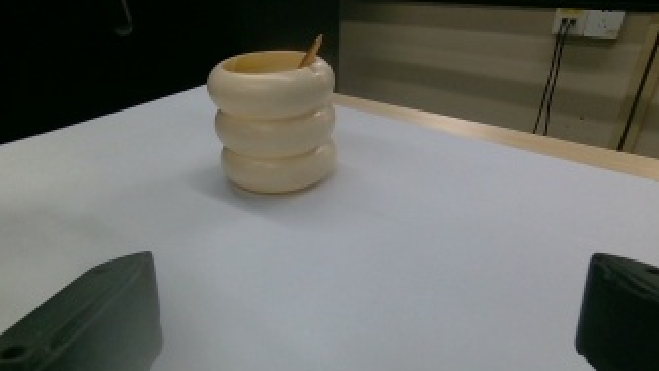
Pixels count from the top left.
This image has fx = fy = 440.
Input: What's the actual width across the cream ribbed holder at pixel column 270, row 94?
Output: 95mm
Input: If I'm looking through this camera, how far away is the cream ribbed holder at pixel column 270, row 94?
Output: 319mm
